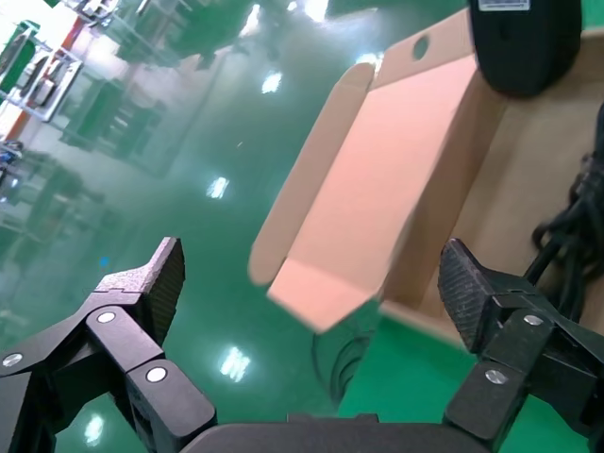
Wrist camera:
Camera-wise, pixel (347,138) or pixel (544,142), which is closer?
1: pixel (347,138)
2: pixel (544,142)
Answer:
2
Would you say pixel (522,139) sits under 30 inches away from the camera?
1: No
2: Yes
Answer:
2
how far is pixel (595,212) from pixel (600,238) in real life
Answer:
0.7 inches.
Would pixel (600,238) be more than 20 inches from the camera in this shot?
1: Yes
2: No
Answer:
2
Which object has the greater depth, pixel (524,143) or pixel (573,280)?
1: pixel (573,280)
2: pixel (524,143)
Answer:
2
What depth does the camera see pixel (595,212) at?
1: 10.6 inches
2: 7.1 inches
Answer:
1
What's the spatial distance between pixel (573,280) and pixel (544,142)?
1: 5.2 inches
2: 3.5 inches
Answer:
1
Pixel (524,143) and pixel (522,139): distance?
Answer:
0.2 inches.
